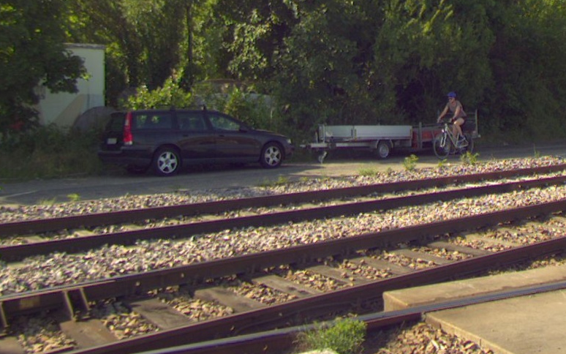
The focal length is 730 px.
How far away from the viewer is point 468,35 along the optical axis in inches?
902

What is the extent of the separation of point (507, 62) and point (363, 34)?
7.37m

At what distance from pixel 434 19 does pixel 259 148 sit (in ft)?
25.6

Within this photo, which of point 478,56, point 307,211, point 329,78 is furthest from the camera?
point 478,56

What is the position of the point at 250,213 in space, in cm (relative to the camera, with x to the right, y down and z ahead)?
(-46, 50, 1085)

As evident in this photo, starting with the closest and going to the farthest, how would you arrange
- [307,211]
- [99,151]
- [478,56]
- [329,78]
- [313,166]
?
[307,211]
[99,151]
[313,166]
[329,78]
[478,56]

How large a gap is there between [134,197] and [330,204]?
3.51m

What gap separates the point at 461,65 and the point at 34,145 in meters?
14.0

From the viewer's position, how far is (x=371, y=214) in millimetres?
10261

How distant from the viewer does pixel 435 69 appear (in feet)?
79.8

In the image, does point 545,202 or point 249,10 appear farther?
point 249,10

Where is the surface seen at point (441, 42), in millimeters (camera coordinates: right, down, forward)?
(5246, -4266, 23399)

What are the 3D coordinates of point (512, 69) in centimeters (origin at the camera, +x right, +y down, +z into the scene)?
(916, -410, 2805)

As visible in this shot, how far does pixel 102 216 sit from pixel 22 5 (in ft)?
29.6

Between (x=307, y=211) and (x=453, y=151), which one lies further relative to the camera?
(x=453, y=151)

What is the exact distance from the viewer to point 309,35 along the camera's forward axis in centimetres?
2143

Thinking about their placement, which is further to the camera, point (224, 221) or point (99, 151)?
point (99, 151)

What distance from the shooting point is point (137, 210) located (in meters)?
10.8

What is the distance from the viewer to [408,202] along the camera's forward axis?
11.1 m

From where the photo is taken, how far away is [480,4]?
23837 mm

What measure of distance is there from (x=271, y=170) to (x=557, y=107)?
1688 cm

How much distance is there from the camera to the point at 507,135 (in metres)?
27.5

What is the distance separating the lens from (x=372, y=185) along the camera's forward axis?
12754 millimetres
